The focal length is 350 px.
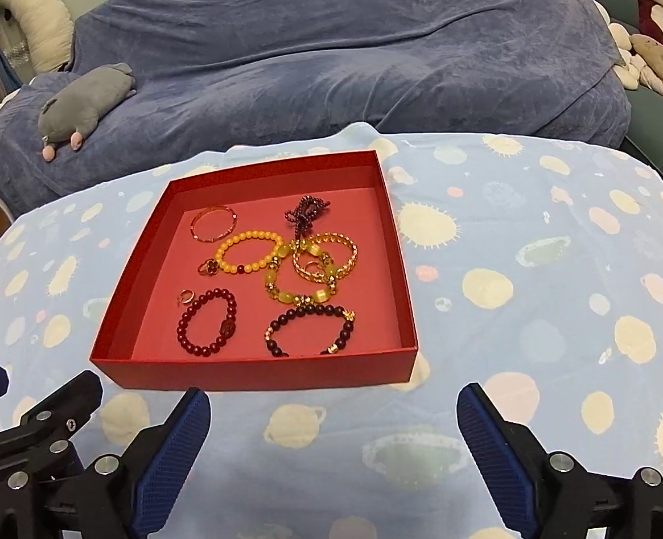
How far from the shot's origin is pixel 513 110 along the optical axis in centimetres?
81.3

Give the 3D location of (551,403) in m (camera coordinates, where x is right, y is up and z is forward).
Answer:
(0.162, -0.095, 0.209)

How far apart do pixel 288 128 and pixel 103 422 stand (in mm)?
803

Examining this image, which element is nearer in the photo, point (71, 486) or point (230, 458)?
point (71, 486)

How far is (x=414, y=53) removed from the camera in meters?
0.974

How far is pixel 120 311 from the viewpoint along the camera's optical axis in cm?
26.7

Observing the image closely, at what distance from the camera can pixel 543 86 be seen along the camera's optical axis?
792 millimetres

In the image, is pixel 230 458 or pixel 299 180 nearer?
pixel 230 458

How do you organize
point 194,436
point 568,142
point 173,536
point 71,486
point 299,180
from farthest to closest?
point 568,142 > point 299,180 > point 173,536 > point 194,436 > point 71,486

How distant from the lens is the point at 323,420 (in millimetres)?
226

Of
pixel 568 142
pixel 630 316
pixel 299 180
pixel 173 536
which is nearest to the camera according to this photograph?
pixel 173 536

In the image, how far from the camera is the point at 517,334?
25.2 cm

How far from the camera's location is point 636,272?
0.276 m

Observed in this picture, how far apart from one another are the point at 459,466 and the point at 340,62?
102.4 centimetres

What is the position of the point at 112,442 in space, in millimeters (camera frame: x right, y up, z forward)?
(-180, -136, 221)

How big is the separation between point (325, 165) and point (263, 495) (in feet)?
1.051

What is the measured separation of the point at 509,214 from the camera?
34.9 cm

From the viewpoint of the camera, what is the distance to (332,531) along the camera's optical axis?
174 millimetres

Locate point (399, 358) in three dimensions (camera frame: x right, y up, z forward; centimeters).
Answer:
(4.2, -5.4, 21.0)

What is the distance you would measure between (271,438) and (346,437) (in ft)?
0.171

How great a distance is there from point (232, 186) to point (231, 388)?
0.240m

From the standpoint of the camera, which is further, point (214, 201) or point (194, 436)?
point (214, 201)

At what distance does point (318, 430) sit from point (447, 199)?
0.279 meters
